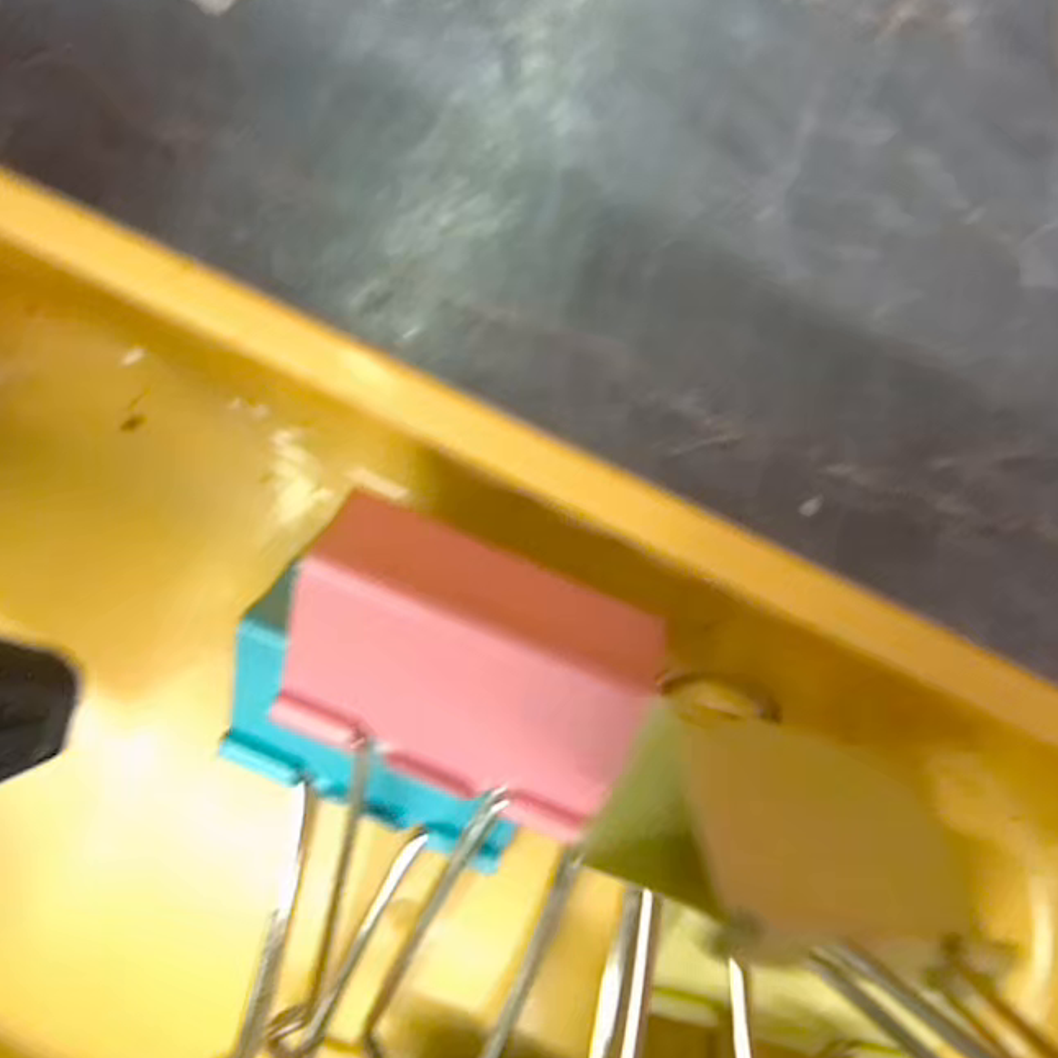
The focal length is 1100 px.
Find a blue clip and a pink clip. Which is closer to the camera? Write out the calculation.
Blue clip: at (393, 811), depth ≈ 18.9 cm
Pink clip: at (459, 654), depth ≈ 15.2 cm
Compare the depths: 15.2 < 18.9
Closer to the camera: pink clip
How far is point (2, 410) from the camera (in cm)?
18.8
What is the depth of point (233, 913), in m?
0.199
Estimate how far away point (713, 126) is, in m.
0.181
